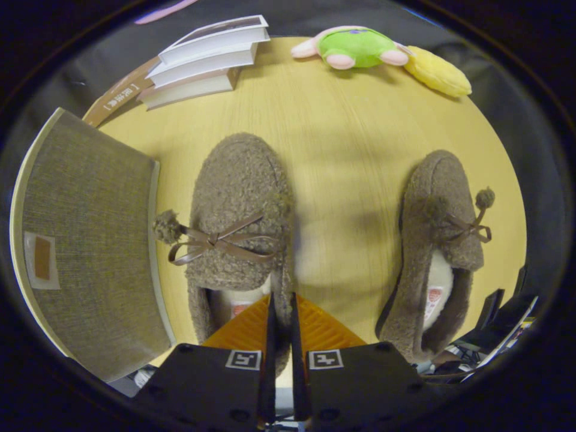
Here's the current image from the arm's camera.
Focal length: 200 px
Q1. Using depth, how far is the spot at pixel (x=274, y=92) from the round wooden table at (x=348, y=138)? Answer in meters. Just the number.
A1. 0.138

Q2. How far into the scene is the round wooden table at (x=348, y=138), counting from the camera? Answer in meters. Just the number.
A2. 0.209

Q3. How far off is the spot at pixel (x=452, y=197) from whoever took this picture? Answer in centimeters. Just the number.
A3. 11.8

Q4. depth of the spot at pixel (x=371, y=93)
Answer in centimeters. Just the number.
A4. 23.0

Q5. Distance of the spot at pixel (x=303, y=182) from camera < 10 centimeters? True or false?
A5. False.

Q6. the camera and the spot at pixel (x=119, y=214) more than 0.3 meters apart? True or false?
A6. False.

